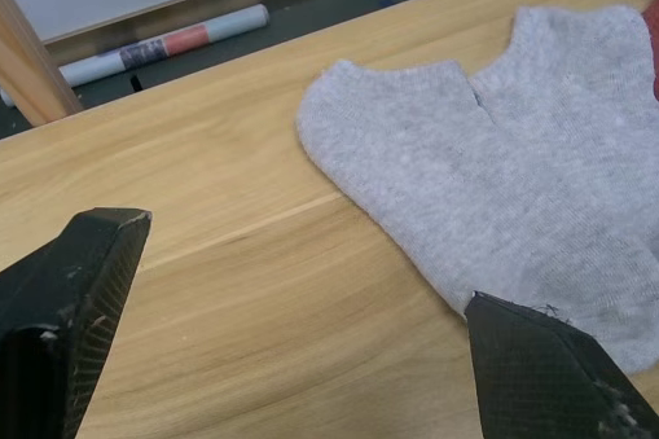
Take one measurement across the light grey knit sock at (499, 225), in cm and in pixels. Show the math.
Physical size ≈ 18.4 cm
Opposite edges: (340, 62), (638, 368)
Size in the image = √((638 - 340)² + (368 - 62)²) = 427 px
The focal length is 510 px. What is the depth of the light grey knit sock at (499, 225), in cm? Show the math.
Depth = focal length × physical size / size in the image = 510 × 18.4 / 427 = 22.0 cm
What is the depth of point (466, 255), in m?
0.209
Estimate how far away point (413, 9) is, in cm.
29.6
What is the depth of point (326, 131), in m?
0.243
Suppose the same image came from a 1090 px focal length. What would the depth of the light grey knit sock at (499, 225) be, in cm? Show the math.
Depth = focal length × physical size / size in the image = 1090 × 18.4 / 427 = 47.0 cm
